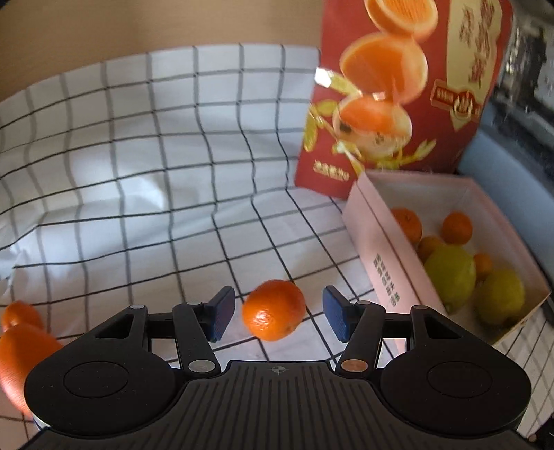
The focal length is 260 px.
In the camera's view, should the gripper head right or left to get from the tangerine seen at <408, 221> to the large deep-orange round fruit seen at <274, 310>?
Answer: Left
If the large deep-orange round fruit seen at <274, 310> is struck on the side facing away from the tangerine seen at <408, 221>, which way does it get knocked from the camera's view, left or right?
Answer: Right
Stitching this image onto the left end of a panorama, would the large orange seen at <385, 66> sit nearer the stitch line than the far edge?
Answer: Yes
